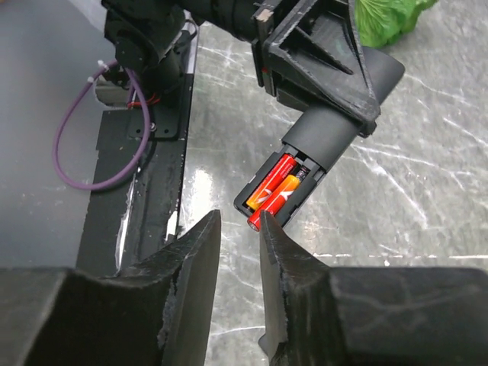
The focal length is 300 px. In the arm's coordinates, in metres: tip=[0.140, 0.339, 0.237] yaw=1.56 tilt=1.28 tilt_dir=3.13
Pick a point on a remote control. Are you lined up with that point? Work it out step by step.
Remote control: pixel (335, 126)
Spot straight below the gripper: (251, 271)
Error right in the picture ≈ 0.061 m
Error up in the picture ≈ 0.070 m
Picture right, in the arm's axes = (cos(yaw), sin(yaw)) = (cos(1.56), sin(1.56)) = (0.011, 1.000)
Picture up, in the arm's axes = (-sin(yaw), cos(yaw)) = (-1.000, 0.011)
Move = error right · picture right + error up · picture up = 0.061 · (0.011, 1.000) + 0.070 · (-1.000, 0.011) = (-0.069, 0.062) m
Goal = tip + move = (0.140, 0.339) + (-0.069, 0.062) = (0.071, 0.401) m
Length of the move = √((-0.069)² + 0.062²) = 0.093 m
Lined up (within 0.02 m)? 0.093 ≥ 0.02, so no
